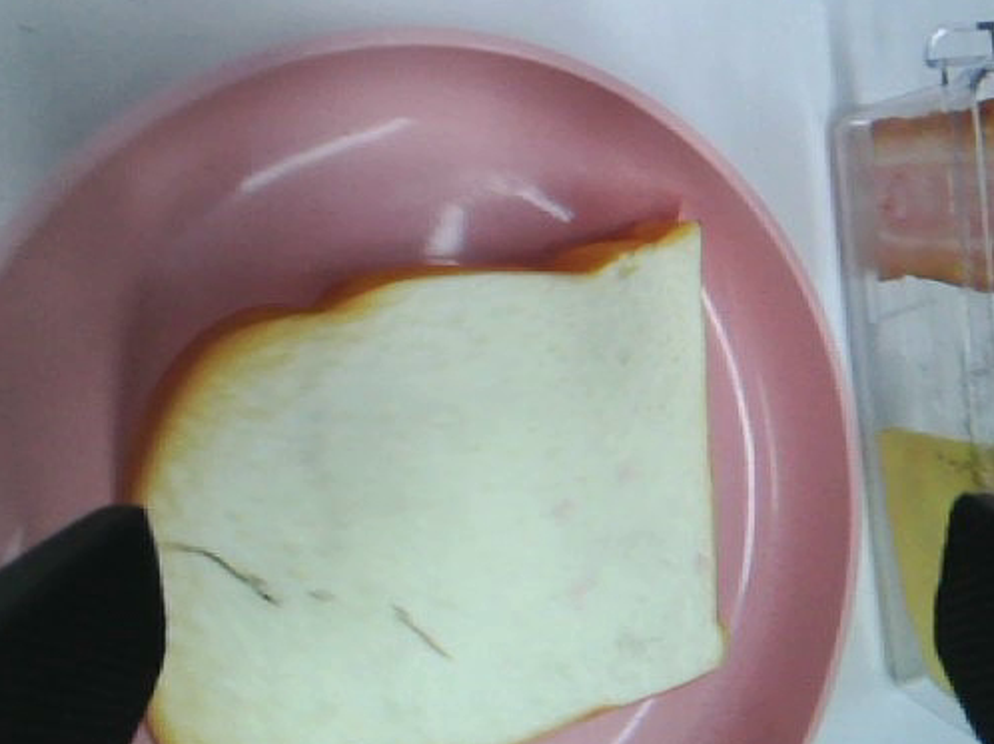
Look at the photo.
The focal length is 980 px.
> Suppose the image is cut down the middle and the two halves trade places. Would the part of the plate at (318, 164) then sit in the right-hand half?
Yes.
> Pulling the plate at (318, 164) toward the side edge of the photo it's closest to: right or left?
Left.
